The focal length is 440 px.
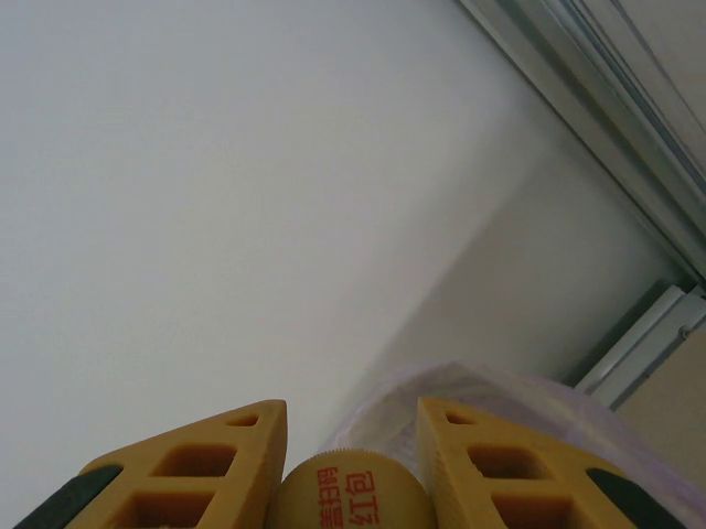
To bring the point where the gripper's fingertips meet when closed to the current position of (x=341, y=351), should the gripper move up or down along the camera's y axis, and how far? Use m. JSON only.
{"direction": "down", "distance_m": 0.054}

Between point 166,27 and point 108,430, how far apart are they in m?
0.35

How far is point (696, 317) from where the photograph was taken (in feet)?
1.33

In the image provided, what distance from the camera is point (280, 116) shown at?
0.33 m

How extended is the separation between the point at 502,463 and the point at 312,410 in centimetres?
40.4

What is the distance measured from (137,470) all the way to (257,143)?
0.990 feet

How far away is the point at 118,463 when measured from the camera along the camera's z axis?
6.5 cm

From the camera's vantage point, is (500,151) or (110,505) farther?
(500,151)

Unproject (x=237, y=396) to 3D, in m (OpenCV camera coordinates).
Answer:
(-0.110, 0.131, 0.424)

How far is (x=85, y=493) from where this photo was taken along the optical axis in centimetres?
5.8

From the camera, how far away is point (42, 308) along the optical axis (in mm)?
348

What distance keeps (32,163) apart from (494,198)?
0.37m

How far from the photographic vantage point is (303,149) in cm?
34.5

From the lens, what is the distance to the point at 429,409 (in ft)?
0.28

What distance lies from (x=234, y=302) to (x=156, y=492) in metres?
0.33

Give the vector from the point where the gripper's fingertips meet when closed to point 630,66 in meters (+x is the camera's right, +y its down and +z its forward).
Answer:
(0.167, -0.151, 0.165)

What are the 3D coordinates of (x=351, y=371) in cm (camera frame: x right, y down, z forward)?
(0.1, 11.2, 44.3)

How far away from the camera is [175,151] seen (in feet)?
1.07

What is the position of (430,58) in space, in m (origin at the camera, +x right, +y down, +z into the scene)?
(0.063, -0.160, 0.340)

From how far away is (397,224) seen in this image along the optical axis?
0.39m

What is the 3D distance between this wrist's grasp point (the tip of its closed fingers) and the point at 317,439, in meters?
0.41

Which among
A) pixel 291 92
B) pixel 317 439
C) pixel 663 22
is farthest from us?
pixel 317 439

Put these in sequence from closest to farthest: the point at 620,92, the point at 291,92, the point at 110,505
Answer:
1. the point at 110,505
2. the point at 620,92
3. the point at 291,92

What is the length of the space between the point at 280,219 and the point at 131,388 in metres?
0.21

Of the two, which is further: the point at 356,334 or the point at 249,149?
the point at 356,334

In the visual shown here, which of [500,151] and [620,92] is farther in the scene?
[500,151]

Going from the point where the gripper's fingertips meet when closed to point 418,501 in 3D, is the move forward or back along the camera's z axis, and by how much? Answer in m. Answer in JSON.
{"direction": "back", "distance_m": 0.024}
